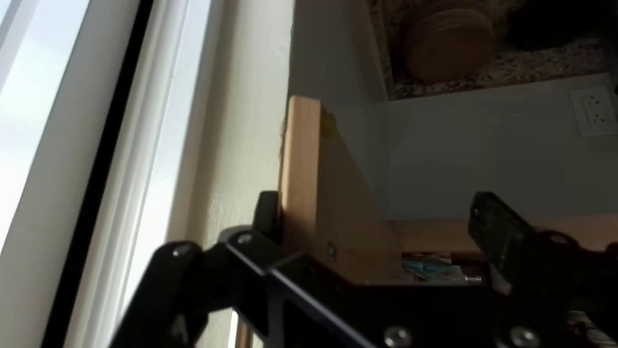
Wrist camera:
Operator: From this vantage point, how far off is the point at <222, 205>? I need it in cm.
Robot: 21.0cm.
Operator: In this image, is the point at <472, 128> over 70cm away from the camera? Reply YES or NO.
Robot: YES.
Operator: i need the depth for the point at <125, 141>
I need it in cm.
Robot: 24.1cm.
